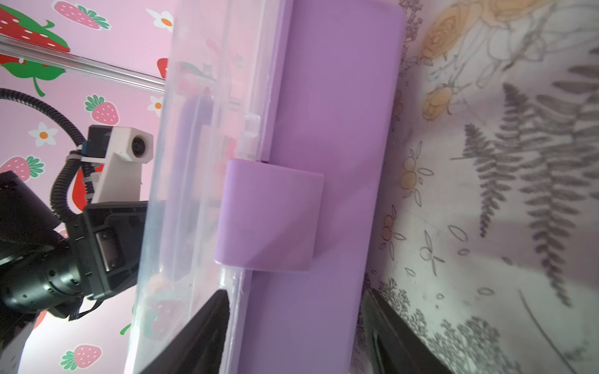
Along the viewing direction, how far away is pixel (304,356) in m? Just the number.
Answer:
0.115
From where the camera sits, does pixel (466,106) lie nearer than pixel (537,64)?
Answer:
No
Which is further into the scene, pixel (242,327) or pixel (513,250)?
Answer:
pixel (242,327)
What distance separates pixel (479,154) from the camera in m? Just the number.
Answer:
0.095
